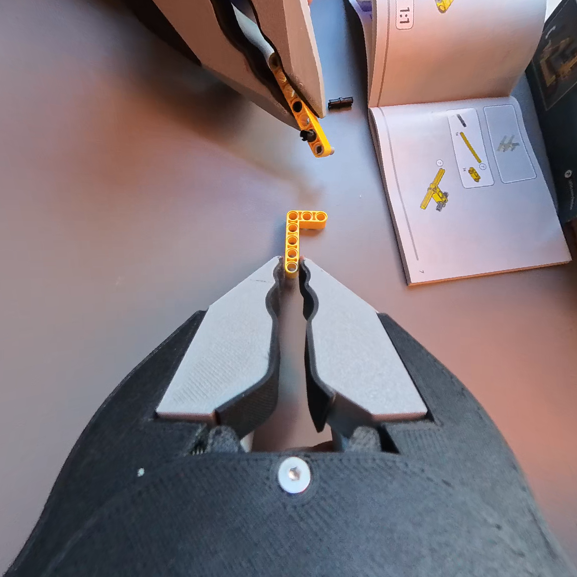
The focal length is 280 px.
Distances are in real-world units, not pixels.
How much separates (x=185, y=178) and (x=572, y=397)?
0.835 ft

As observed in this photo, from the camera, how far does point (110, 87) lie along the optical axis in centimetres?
18.0

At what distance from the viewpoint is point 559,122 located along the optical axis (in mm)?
170

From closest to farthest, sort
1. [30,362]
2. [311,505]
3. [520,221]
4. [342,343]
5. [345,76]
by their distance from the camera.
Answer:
[311,505] < [342,343] < [30,362] < [520,221] < [345,76]

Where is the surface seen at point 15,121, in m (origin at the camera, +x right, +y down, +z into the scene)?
(-0.169, -0.105, 0.173)

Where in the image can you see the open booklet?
(468,188)

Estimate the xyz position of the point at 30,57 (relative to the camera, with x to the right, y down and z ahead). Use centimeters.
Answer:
(-16.9, -15.2, 18.2)

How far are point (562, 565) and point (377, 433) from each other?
0.032 metres

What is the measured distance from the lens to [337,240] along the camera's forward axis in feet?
0.538

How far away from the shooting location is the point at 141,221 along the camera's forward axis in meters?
0.163

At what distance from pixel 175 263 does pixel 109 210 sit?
2.05 inches

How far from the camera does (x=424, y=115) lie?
17.6cm

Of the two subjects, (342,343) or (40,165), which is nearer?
(342,343)

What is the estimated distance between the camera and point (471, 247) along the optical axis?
162 millimetres

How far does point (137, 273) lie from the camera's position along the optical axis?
0.513ft

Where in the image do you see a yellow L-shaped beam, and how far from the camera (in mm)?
(294, 231), 159 mm

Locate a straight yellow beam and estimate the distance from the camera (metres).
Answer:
(314, 134), 0.141 metres

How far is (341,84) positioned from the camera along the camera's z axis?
18.6 cm

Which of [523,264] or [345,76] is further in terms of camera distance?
[345,76]

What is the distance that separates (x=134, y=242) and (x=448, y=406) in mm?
168
